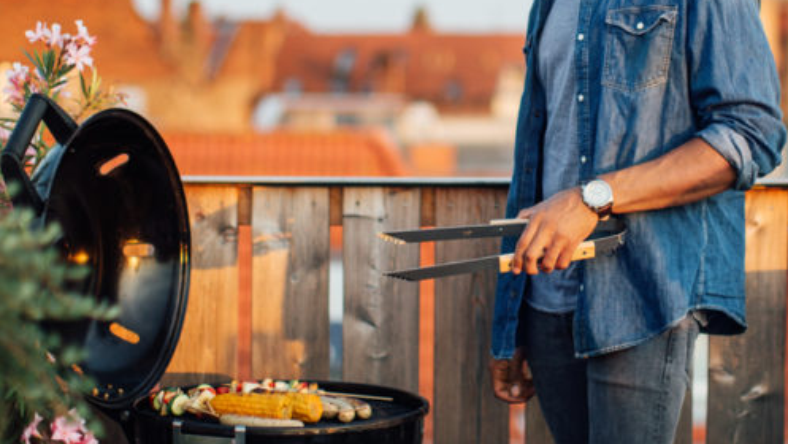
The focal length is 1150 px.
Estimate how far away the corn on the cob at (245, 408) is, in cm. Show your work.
Opposite edges: (209, 405), (292, 406)
Actual size ≈ 18.0 cm
Size in the image = √((292 − 209)² + (406 − 405)²) = 83 px
Depth = focal length × actual size ÷ size in the image = 1150 × 18.0 ÷ 83 = 249.4 cm
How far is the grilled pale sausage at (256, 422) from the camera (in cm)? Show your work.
Opposite edges: (220, 419), (304, 425)
Actual size ≈ 17.6 cm
Size in the image = √((304 − 220)² + (425 − 419)²) = 84 px
Depth = focal length × actual size ÷ size in the image = 1150 × 17.6 ÷ 84 = 241.0 cm
